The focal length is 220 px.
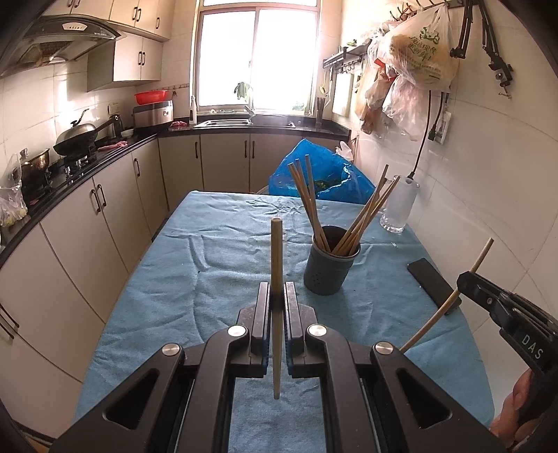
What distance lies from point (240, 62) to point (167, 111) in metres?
0.884

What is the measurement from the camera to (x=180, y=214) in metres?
0.540

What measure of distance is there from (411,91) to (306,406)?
93.9 cm

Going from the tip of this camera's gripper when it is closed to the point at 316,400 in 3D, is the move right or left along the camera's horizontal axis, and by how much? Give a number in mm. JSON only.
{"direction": "right", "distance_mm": 53}

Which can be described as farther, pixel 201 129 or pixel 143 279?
pixel 201 129

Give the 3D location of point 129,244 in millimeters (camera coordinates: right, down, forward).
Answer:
(-947, 70, 1139)

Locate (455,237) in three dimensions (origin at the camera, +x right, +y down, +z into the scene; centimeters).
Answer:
(54.3, 1.3, 48.5)

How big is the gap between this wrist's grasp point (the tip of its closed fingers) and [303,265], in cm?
30.4

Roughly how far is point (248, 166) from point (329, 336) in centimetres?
156.4

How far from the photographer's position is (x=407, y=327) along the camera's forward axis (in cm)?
31.1

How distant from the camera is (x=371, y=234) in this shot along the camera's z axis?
0.540m

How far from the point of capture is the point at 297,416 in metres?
0.197

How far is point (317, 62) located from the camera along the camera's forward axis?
1.460 metres

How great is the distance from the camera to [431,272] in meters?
0.416

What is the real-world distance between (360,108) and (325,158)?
1.444 feet

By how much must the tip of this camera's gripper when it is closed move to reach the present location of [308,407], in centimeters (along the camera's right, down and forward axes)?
(4.1, 19.2, 7.8)

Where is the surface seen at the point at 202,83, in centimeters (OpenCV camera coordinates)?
(-73.7, -147.1, 163.2)

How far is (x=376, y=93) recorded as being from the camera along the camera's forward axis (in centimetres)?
76.8

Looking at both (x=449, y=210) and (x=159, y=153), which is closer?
(x=449, y=210)

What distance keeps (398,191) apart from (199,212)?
1.786 ft

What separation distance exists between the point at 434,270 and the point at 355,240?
28.3 cm

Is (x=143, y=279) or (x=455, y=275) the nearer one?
(x=143, y=279)

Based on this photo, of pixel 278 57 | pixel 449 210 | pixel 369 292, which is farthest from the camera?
pixel 278 57

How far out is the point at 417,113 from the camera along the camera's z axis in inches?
22.35

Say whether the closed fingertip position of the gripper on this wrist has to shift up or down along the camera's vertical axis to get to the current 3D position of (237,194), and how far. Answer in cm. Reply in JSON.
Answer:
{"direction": "up", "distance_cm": 15.6}

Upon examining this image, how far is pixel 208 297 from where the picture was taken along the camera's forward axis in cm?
34.5

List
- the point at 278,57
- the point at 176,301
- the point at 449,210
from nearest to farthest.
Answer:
the point at 176,301 → the point at 449,210 → the point at 278,57
